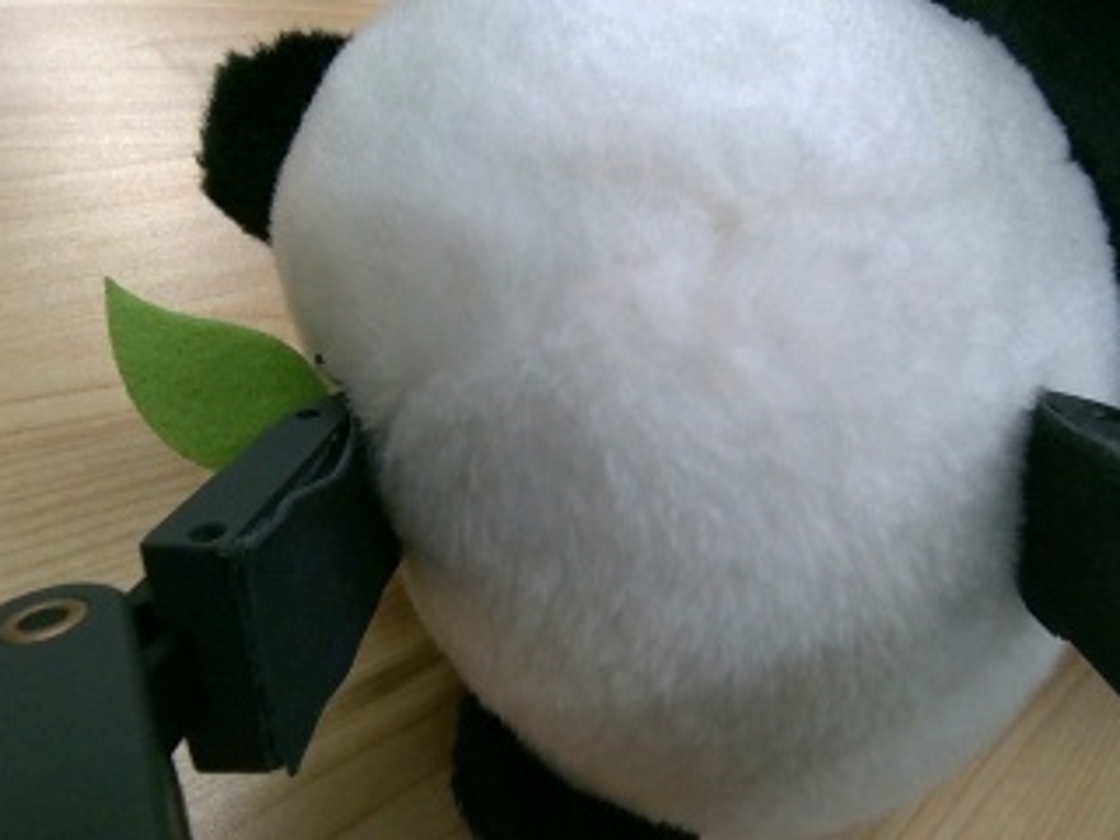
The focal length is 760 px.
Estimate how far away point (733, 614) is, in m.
0.078
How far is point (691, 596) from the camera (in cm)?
7.8
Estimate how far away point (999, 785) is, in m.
0.162
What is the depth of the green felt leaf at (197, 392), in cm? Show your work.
Actual size ≈ 2.0 cm
Endpoints: (178, 451), (220, 324)
Apparent size = √((220 − 178)² + (451 − 324)²) = 134 px
Depth = focal length × actual size ÷ apparent size = 760 × 2.0 ÷ 134 = 11.3 cm
